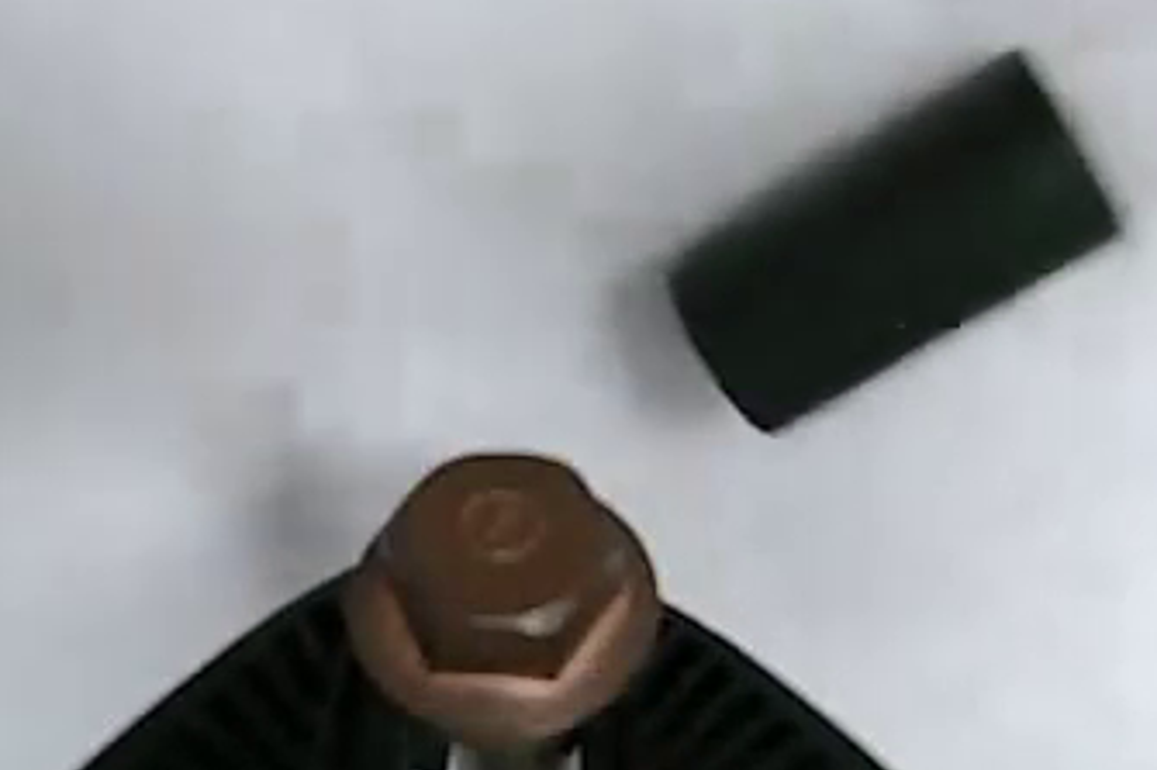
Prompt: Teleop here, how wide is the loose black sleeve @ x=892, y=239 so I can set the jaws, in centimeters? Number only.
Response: 1.9

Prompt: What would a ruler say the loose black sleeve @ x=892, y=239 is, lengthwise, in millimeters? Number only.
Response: 35

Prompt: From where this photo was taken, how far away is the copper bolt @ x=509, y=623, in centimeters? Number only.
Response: 10.0

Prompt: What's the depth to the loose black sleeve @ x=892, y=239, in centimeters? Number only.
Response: 12.6

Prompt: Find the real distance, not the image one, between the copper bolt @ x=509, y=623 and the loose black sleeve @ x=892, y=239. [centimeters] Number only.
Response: 4.8

